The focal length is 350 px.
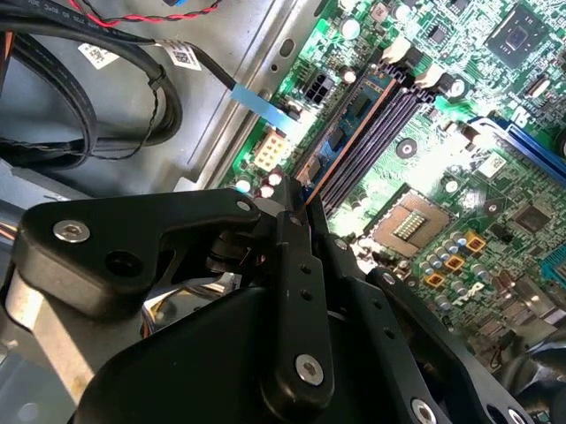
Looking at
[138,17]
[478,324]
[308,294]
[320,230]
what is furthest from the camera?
[478,324]

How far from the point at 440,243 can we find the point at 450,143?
72 mm

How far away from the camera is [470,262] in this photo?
0.247 metres

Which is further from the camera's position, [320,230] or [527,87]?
[527,87]

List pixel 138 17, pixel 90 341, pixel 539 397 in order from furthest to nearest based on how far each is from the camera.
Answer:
pixel 539 397 > pixel 138 17 > pixel 90 341

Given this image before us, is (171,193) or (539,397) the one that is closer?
(171,193)

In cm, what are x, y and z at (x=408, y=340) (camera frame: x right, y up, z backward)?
(3.6, -3.7, -10.0)

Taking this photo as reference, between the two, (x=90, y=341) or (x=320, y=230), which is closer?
(x=90, y=341)

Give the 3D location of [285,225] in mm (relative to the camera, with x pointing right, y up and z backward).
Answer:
(1, -5, -114)

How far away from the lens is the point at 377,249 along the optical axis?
235mm

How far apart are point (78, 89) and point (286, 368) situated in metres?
0.160

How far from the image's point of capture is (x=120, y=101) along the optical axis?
0.196 metres

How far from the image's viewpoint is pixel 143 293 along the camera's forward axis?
0.067 m

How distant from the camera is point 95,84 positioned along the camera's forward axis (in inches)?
7.49

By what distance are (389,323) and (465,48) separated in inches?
6.09

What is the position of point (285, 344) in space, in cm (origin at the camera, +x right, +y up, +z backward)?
(0.1, -2.5, -6.5)

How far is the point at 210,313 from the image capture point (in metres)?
0.074

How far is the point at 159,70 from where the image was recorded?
0.553ft

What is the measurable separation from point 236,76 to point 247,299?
14.6cm

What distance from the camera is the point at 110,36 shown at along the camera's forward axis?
5.81 inches

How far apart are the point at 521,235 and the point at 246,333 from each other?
0.236 m

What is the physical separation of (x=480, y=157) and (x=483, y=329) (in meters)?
0.152
